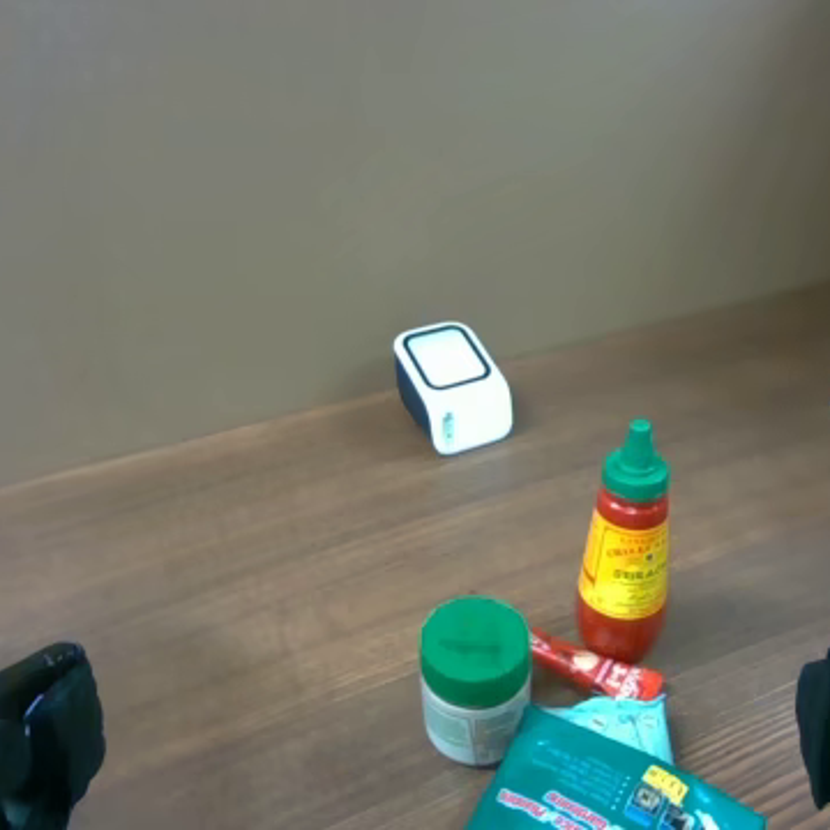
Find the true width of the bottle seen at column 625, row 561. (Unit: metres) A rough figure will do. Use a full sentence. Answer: The bottle seen at column 625, row 561 is approximately 0.05 m in width.
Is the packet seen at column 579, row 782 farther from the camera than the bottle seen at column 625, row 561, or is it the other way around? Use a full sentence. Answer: As for the packet seen at column 579, row 782 and the bottle seen at column 625, row 561, the farther away is the bottle.
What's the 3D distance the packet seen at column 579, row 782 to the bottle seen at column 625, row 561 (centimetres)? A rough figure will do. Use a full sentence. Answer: The segment joining the packet seen at column 579, row 782 and the bottle seen at column 625, row 561 has a length of 13 cm.
